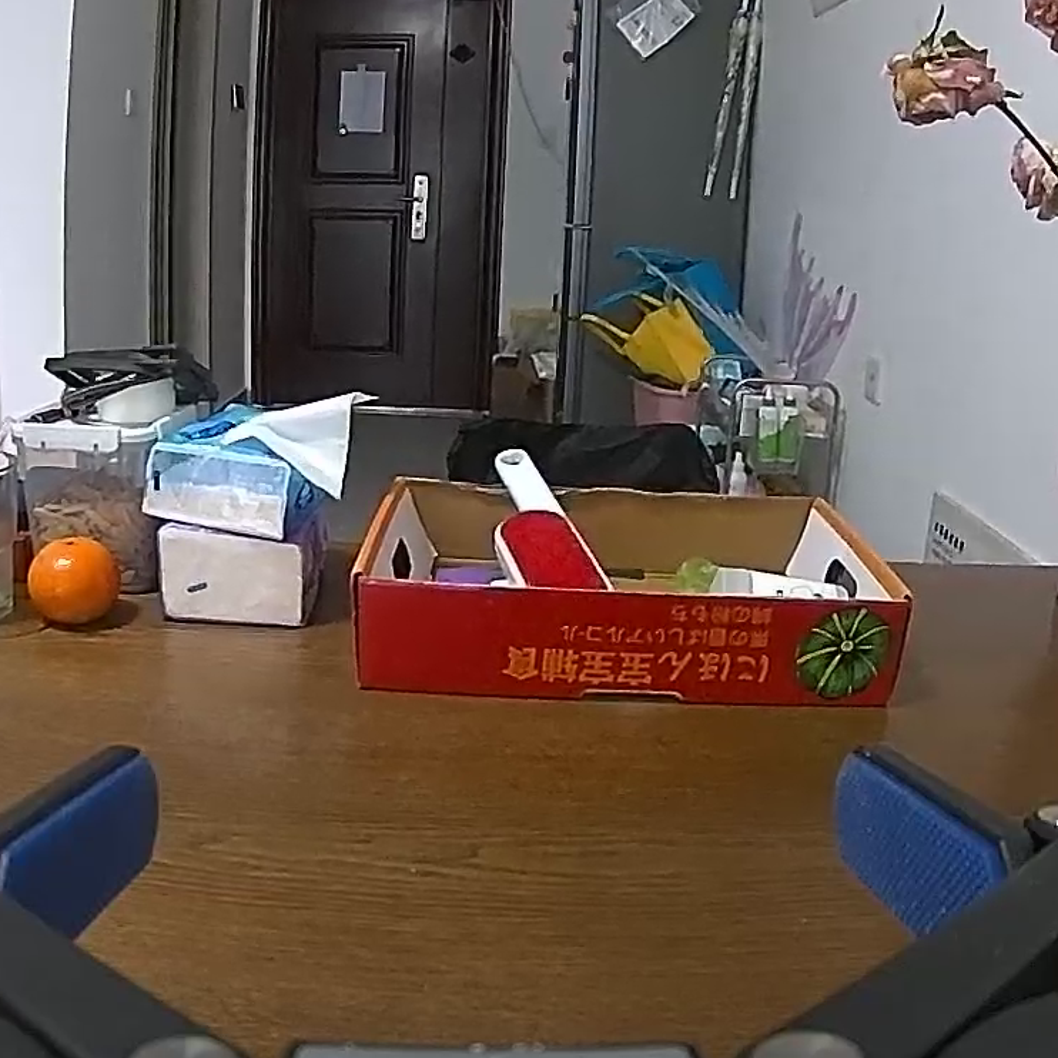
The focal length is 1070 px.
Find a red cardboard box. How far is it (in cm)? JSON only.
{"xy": [421, 639], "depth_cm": 60.5}
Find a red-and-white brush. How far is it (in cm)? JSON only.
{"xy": [541, 549], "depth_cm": 70.0}
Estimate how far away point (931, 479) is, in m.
1.800
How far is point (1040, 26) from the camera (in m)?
0.587
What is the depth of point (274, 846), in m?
0.453
